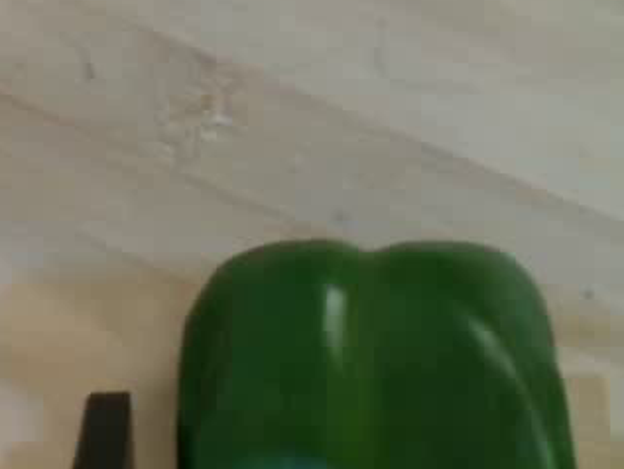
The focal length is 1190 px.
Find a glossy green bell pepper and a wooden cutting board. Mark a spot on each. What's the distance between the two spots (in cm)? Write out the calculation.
Glossy green bell pepper: at (376, 462), depth ≈ 17.4 cm
Wooden cutting board: at (32, 48), depth ≈ 25.4 cm
Gap in the image plane ≈ 9.3 cm
Depth gap = 25.4 - 17.4 = 8.0 cm
Straight-line distance = √(gap in the image plane² + depth gap²) = √(9.3² + 8.0²) = 12.3 cm
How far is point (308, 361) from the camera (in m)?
0.177
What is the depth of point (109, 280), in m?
0.245
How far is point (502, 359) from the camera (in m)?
0.175
